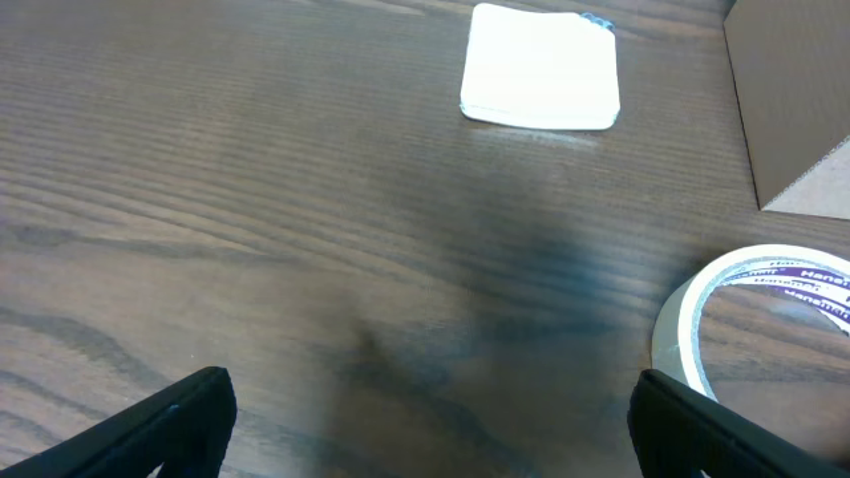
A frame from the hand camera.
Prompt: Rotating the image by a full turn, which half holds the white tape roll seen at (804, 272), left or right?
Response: right

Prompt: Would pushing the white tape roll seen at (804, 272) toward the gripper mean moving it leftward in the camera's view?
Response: yes

